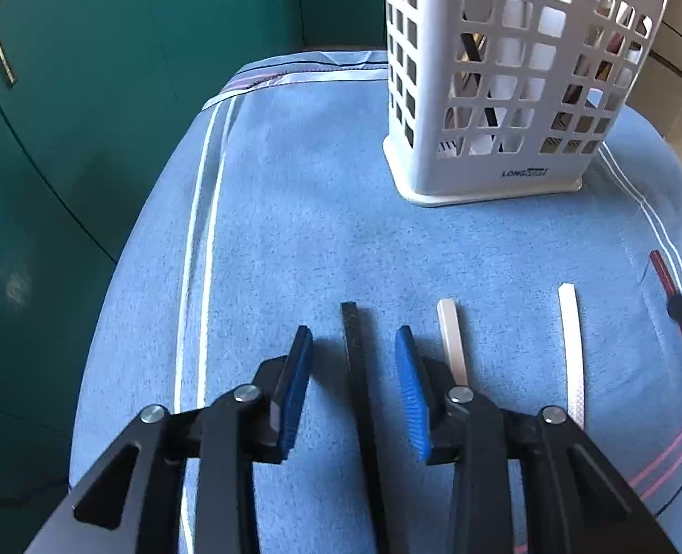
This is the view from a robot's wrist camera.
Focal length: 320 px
How far is the black chopstick at [359, 381] from me, looking through this camera? Roughly is fine. Write numbers in words.
=> One hundred twenty-three millimetres
Estimate how far from the lens the pale chopstick at [453, 340] is. Roughly is fine. Write numbers in words.
=> One hundred twenty-six millimetres
Which of the two, the white chopstick at [572, 340] or the white utensil basket at [502, 72], is further from the camera?
=> The white chopstick
What's the depth to the blue striped cloth at [301, 247]? Roughly is fine. Write numbers in words.
=> One hundred fifty-six millimetres
How far away does the spot at pixel [344, 96] sit from the point where this was shot? Roughly is fine. Write numbers in words.
=> Two hundred twenty-one millimetres
Hey, which is nearer the camera, the spot at pixel [450, 66] or the spot at pixel [322, 149]?
=> The spot at pixel [450, 66]
Where along the depth axis is the spot at pixel [523, 249], counting from the camera? Roughly is fine. Write numbers in words.
=> One hundred forty-nine millimetres
Taking depth into account, what's the distance between the pale chopstick at [453, 340] and the blue striped cloth at [301, 247]? Roughly is fine. Write numbers in words.
=> Eighty-four millimetres
